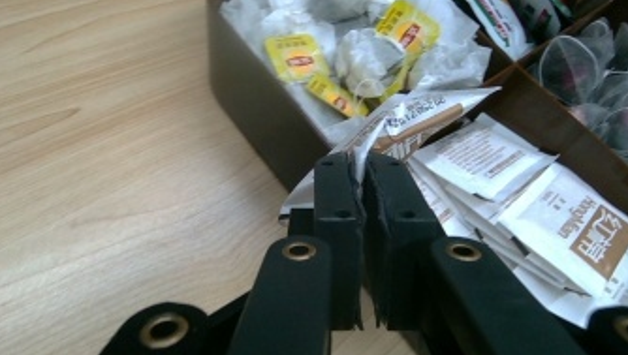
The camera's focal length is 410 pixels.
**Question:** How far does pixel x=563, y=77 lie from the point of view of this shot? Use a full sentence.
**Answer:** From the viewpoint of this photo, pixel x=563, y=77 is 23.0 cm away.

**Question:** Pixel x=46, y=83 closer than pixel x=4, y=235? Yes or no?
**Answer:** No.

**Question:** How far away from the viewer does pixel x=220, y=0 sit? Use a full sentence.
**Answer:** The camera depth at pixel x=220, y=0 is 19.9 cm.

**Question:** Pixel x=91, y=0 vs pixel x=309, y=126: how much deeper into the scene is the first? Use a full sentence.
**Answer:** In this image, pixel x=91, y=0 is behind pixel x=309, y=126 by roughly 8.1 cm.

